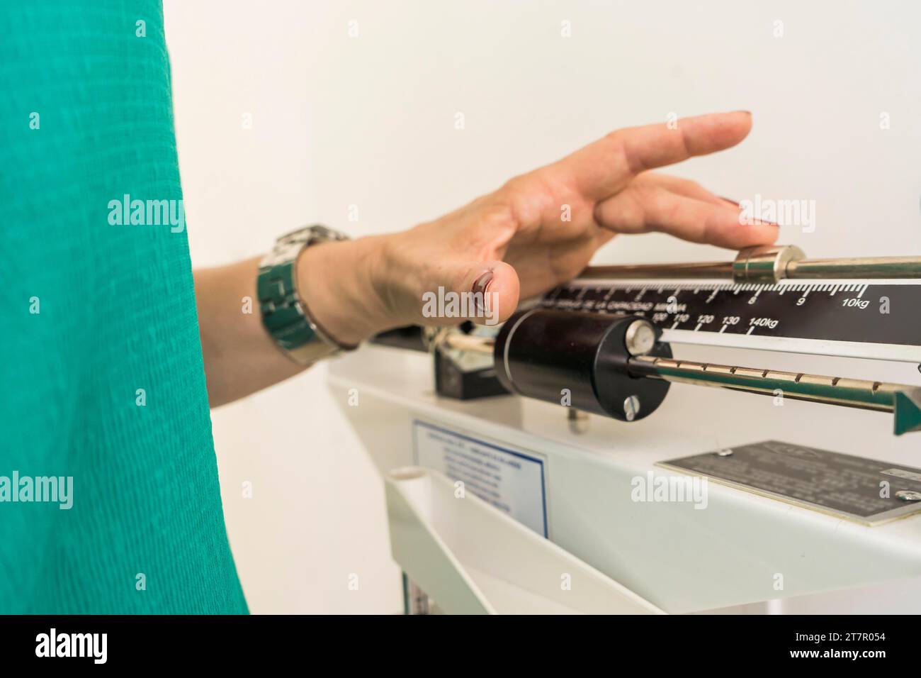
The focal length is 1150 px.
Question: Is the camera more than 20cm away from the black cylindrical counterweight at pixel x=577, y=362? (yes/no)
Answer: yes

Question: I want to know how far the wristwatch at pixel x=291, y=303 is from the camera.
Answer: around 53.1cm

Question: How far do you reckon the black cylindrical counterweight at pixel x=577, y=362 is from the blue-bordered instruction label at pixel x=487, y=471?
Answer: around 9.1cm

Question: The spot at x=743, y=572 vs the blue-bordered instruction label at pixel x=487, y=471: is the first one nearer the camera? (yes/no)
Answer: yes

